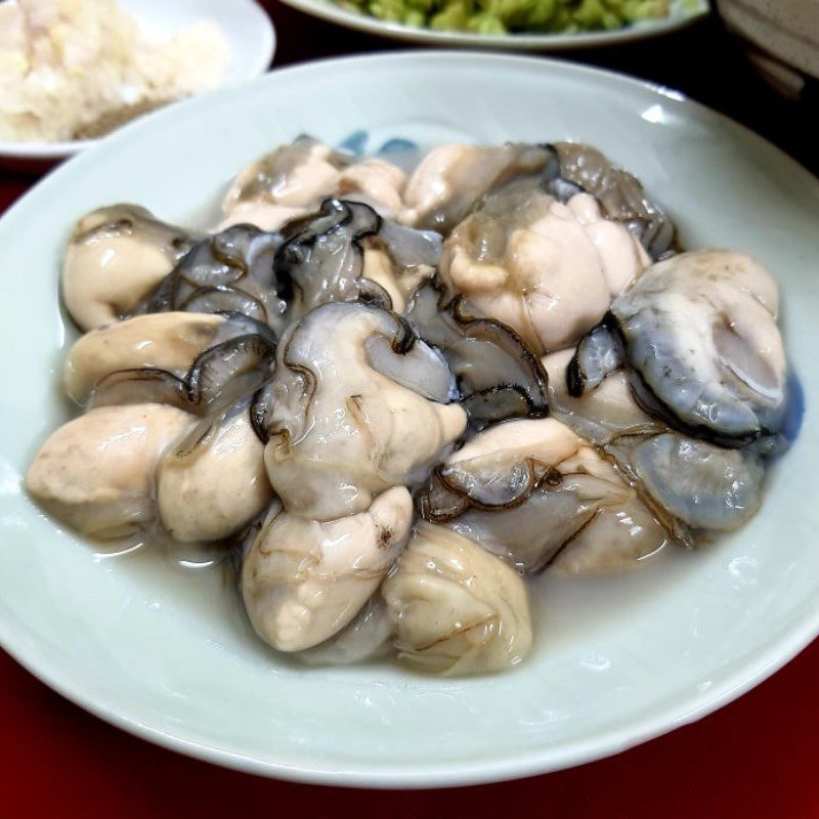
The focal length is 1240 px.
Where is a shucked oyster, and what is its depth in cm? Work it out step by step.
Location: (543, 501)
Edges: (436, 470), (665, 537)
Size in pixels = sqrt((665 - 436)^2 + (537 - 470)^2) = 239 px
True size: about 6.0 cm
Distance = focal length * true size / size in pixels = 1240 * 6.0 / 239 = 31.1 cm
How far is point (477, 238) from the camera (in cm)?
34.5
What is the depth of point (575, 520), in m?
0.309
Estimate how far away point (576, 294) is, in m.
0.339
